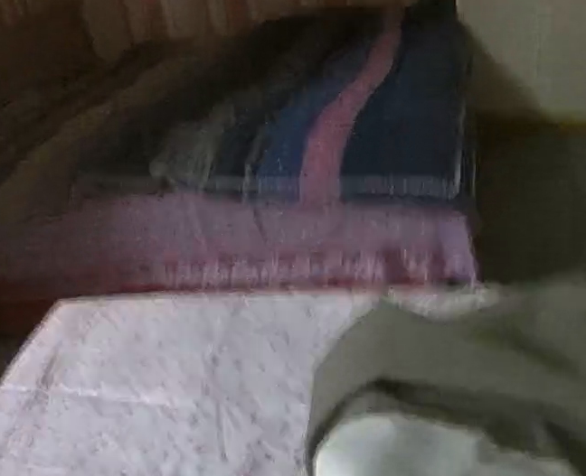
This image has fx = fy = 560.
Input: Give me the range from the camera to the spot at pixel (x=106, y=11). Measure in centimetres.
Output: about 314.4 cm
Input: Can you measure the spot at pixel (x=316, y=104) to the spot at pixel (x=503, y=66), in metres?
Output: about 1.239 m
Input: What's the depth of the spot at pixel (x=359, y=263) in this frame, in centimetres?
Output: about 120.4 cm
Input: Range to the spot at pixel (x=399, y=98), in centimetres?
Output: about 134.2 cm
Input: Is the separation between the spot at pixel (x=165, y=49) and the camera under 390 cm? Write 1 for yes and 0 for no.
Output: 1
